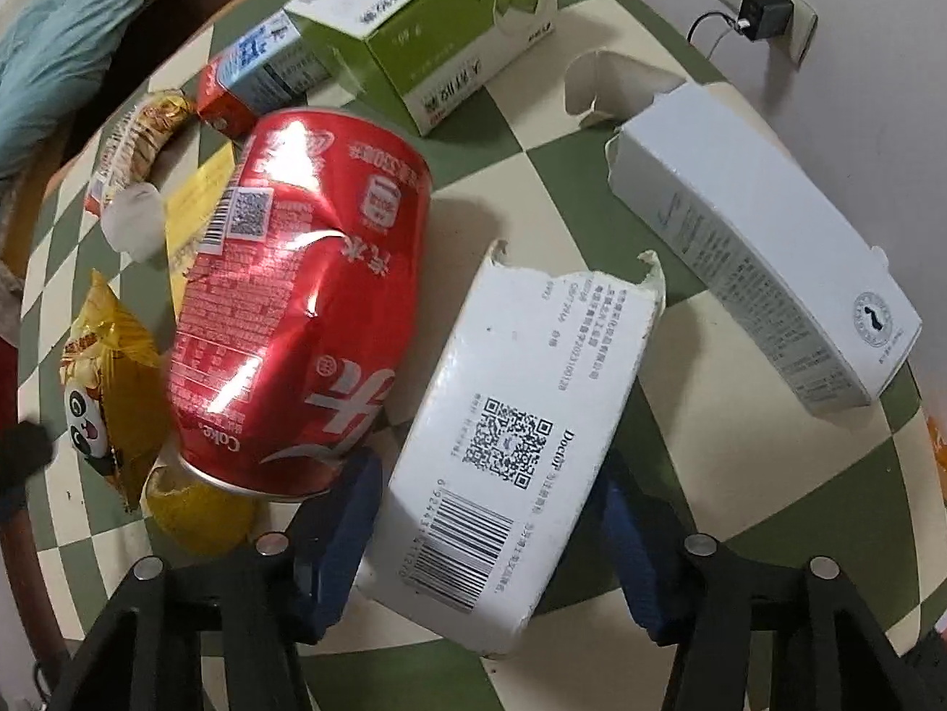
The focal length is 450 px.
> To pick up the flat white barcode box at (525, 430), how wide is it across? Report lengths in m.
0.042
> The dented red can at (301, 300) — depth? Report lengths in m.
0.099
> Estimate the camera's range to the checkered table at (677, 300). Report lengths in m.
0.128
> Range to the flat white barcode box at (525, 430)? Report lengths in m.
0.094
